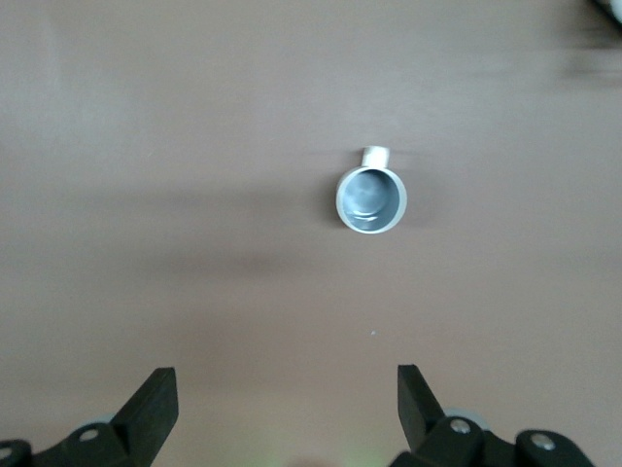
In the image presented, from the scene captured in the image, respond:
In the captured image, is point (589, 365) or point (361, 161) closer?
point (361, 161)

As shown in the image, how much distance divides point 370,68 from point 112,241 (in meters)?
0.47

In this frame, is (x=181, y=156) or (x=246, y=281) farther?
(x=246, y=281)

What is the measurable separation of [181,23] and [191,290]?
0.39 meters

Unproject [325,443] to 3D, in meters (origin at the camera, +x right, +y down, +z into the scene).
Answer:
(0.021, 0.374, 0.672)

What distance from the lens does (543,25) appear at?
499mm

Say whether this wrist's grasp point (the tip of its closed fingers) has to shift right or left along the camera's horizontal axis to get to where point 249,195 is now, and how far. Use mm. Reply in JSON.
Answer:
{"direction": "left", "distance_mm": 86}

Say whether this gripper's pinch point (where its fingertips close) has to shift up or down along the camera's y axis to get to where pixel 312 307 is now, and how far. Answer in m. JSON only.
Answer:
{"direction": "down", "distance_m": 0.058}

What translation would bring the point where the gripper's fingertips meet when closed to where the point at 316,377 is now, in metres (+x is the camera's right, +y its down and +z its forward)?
(0.016, 0.184, 0.476)

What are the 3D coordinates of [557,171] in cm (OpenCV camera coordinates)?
(35.6, -9.2, 54.3)

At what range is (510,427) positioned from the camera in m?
0.65

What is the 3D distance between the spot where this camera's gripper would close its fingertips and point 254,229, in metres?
0.43

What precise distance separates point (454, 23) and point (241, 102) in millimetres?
310

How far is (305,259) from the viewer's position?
0.59 meters

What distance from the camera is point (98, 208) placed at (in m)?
0.58

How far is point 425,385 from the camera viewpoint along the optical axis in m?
0.13

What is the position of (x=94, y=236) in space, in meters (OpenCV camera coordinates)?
(-0.349, 0.003, 0.595)

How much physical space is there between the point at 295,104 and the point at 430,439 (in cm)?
50.0

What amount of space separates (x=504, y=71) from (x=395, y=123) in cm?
16.3

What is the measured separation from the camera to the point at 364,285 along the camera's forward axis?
1.959 ft

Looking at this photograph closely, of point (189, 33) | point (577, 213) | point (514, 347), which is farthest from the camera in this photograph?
point (514, 347)

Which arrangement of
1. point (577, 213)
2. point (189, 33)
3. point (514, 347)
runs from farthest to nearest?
1. point (514, 347)
2. point (577, 213)
3. point (189, 33)

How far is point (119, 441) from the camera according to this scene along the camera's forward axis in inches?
4.21

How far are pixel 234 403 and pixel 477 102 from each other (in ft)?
2.04

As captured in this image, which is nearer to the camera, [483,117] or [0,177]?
[483,117]

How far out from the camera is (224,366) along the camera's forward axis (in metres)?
0.64

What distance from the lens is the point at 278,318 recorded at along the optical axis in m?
0.62
